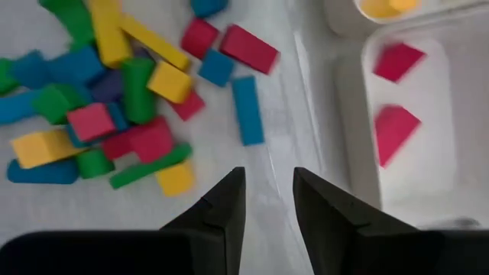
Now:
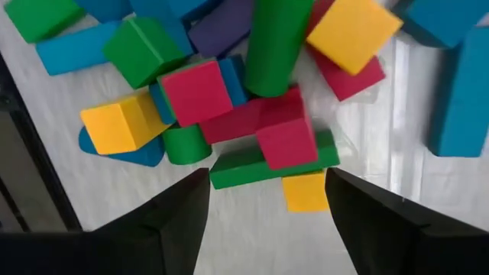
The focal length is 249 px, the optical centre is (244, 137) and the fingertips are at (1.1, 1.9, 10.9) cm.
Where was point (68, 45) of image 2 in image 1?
[4, 104]
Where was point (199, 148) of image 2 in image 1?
[103, 164]
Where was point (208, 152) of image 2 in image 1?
[111, 167]
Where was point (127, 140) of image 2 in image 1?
[45, 154]
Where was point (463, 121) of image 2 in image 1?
[248, 124]
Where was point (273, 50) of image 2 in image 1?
[134, 94]
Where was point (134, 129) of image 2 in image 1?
[51, 147]
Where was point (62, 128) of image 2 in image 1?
out of view
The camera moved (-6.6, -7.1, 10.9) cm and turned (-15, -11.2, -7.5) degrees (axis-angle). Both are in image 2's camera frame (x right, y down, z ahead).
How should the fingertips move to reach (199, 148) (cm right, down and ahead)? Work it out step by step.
Same point in image 1: (103, 164)
Lens distortion: small
Corrected for the turn = (103, 164) rotated by (15, 11.2, 7.5) degrees = (162, 84)
Shift in y = 84 - 148 = -64 px
Pixels from centre = 84 - 137 = -53 px
Depth = (focal length * move down - pixels from centre * move ahead) / shift = (249 * (-7.1) - (-53) * 10.9) / (-64) = (-1767.9 - (-577.7)) / (-64) = -1190.2 / (-64) = 18.6 cm
Right of the camera = (x - centre x) * depth / focal length = (199 - 244) * 18.6 / 249 = -3.4 cm
Down from the camera = (y - centre y) * depth / focal length = (148 - 137) * 18.6 / 249 = 0.8 cm
From the fingertips = (right, down, depth) - fingertips = (-3.4, 0.8, 18.6) - (1.1, 1.9, 10.9) = (-4.5, -1.1, 7.7) cm
Between the fingers? no
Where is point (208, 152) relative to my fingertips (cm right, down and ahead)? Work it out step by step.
Same point in image 1: (111, 167)
Lens distortion: small
Corrected for the turn = (111, 167) rotated by (15, 11.2, 7.5) degrees = (169, 88)
Shift in y = 88 - 152 = -64 px
Pixels from centre = 88 - 137 = -49 px
Depth = (focal length * move down - pixels from centre * move ahead) / shift = (249 * (-7.1) - (-49) * 10.9) / (-64) = (-1767.9 - (-534.1)) / (-64) = -1233.8 / (-64) = 19.3 cm
Right of the camera = (x - centre x) * depth / focal length = (208 - 244) * 19.3 / 249 = -2.8 cm
Down from the camera = (y - centre y) * depth / focal length = (152 - 137) * 19.3 / 249 = 1.2 cm
From the fingertips = (right, down, depth) - fingertips = (-2.8, 1.2, 19.3) - (1.1, 1.9, 10.9) = (-3.9, -0.7, 8.4) cm
Between the fingers? no
